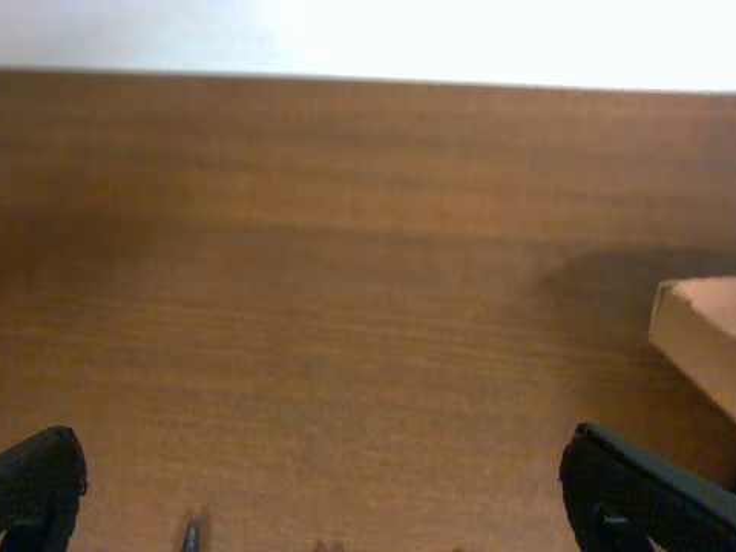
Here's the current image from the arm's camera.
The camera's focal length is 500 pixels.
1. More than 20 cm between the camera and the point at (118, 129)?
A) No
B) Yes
B
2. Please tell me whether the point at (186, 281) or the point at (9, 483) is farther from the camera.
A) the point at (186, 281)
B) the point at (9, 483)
A
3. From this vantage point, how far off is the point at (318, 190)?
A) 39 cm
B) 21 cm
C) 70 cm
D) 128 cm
A
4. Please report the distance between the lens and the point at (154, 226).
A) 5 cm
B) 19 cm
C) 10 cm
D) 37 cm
D
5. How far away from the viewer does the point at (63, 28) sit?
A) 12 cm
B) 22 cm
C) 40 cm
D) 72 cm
C
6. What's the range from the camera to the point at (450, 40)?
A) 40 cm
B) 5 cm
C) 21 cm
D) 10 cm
A
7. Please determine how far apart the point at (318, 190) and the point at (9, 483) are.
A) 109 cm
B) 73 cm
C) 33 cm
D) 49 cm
C
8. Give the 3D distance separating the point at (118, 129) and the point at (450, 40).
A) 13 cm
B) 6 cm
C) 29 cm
C
